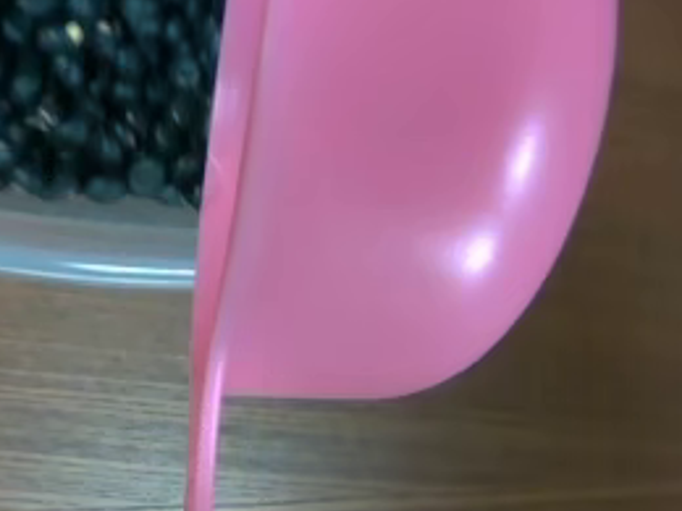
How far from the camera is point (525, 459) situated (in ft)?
1.217

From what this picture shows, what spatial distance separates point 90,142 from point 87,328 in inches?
3.22

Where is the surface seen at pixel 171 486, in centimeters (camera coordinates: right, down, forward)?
(-5.7, 7.8, 28.0)

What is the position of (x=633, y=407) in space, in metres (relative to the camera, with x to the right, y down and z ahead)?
(0.127, 0.068, 0.399)

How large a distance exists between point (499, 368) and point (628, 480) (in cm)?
11.3

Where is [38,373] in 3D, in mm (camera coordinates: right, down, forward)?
(-91, 35, 244)

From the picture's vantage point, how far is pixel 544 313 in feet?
1.154

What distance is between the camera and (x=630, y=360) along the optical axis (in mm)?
389

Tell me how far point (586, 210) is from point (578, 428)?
0.322 feet

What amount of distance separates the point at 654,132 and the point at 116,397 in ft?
0.765

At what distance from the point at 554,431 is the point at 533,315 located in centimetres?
5.9

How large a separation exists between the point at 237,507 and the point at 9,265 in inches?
6.52

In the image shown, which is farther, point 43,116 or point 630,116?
point 630,116

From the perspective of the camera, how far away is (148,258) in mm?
173

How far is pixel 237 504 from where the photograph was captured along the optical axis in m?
0.296

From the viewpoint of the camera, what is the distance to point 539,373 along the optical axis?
36.1 centimetres

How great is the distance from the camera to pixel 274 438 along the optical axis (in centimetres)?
29.7

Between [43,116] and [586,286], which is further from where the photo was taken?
[586,286]

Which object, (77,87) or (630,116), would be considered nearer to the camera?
(77,87)

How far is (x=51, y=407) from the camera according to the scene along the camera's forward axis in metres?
0.249

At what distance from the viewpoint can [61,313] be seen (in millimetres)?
243
